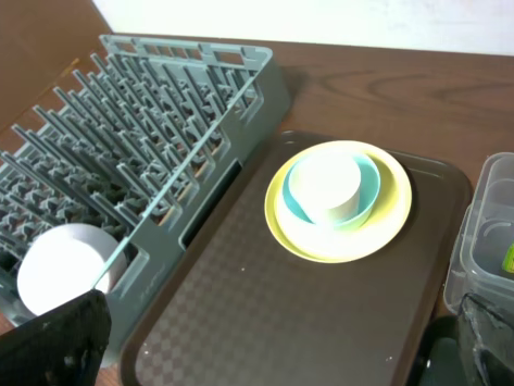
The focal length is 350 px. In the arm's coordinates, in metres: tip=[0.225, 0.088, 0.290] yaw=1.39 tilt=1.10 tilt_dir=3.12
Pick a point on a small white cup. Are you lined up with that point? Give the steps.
Small white cup: at (326, 174)
Going straight down, the gripper lands: below the image
Offset right in the image ≈ -0.009 m
Offset up in the image ≈ 0.218 m
Image right, in the arm's axes = (cos(yaw), sin(yaw)) = (cos(1.39), sin(1.39)) = (0.180, 0.984)
Image up, in the arm's axes = (-sin(yaw), cos(yaw)) = (-0.984, 0.180)
Move = offset right × image right + offset up × image up = -0.009 × (0.180, 0.984) + 0.218 × (-0.984, 0.180) = (-0.216, 0.030) m
Target = tip + move = (0.225, 0.088) + (-0.216, 0.030) = (0.009, 0.118) m
Distance to move = √((-0.216)² + 0.030²) = 0.218 m
Lined up (within 0.02 m)? 0.218 ≥ 0.02, so no
